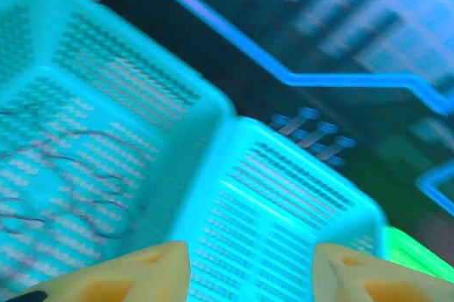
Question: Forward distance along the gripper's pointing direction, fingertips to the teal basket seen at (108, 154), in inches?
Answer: 11.2 inches.

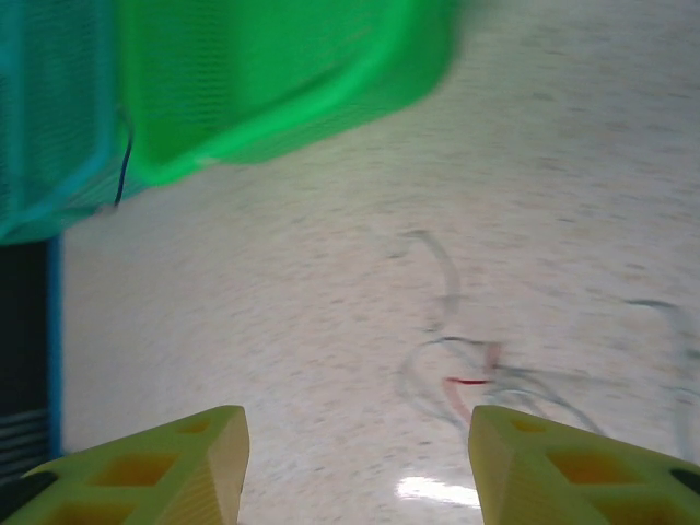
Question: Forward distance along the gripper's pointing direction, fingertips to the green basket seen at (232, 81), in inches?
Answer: 13.3 inches.

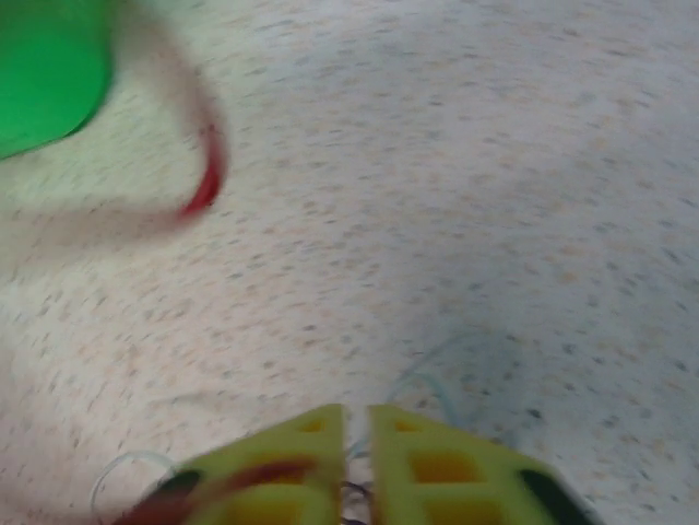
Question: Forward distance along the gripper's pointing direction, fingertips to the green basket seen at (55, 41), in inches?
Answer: 4.9 inches.

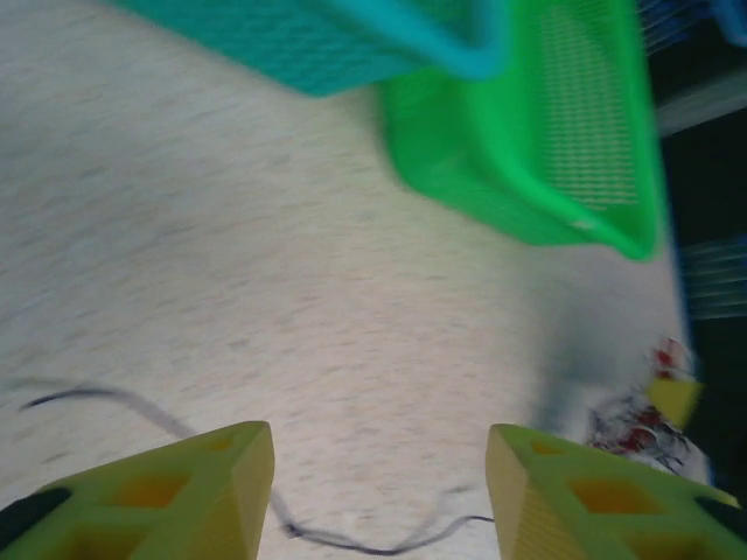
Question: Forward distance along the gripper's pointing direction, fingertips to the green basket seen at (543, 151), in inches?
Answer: 15.2 inches.

